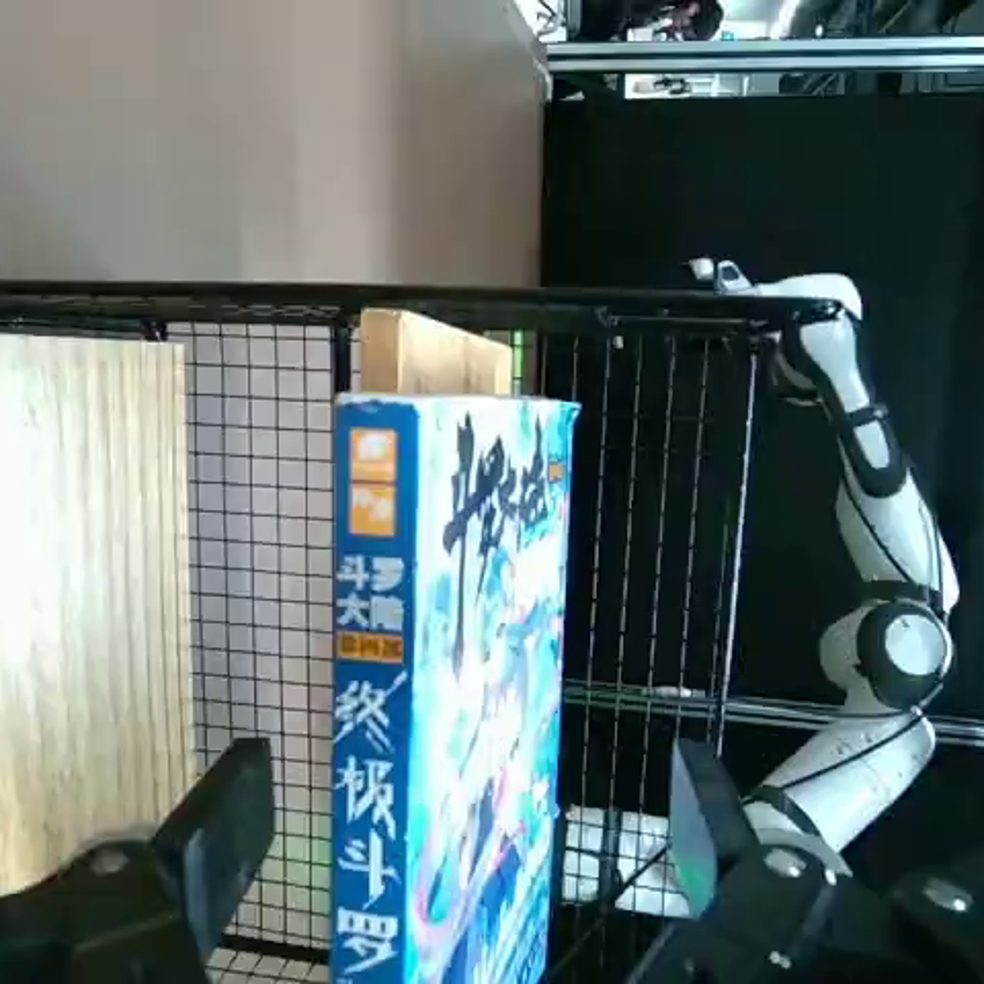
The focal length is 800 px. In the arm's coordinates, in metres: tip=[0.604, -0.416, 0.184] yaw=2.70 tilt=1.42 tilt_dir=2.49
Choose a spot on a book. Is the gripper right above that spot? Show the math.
Book: at (449, 482)
Where the gripper would land: (447, 758)
Gap right in the picture: about 0.009 m
Gap up in the picture: about 0.054 m
Picture right, in the arm's axes = (cos(yaw), sin(yaw)) = (cos(2.70), sin(2.70)) = (-0.904, 0.427)
Picture up, in the arm's axes = (-sin(yaw), cos(yaw)) = (-0.427, -0.904)
Move = gap right * picture right + gap up * picture up = 0.009 * (-0.904, 0.427) + 0.054 * (-0.427, -0.904) = (-0.031, -0.045) m
New position = tip + move = (0.604, -0.416) + (-0.031, -0.045) = (0.573, -0.461) m
Length of the move = sqrt((-0.031)^2 + (-0.045)^2) = 0.055 m
Lined up (within 0.02 m)? 0.055 >= 0.02, so no
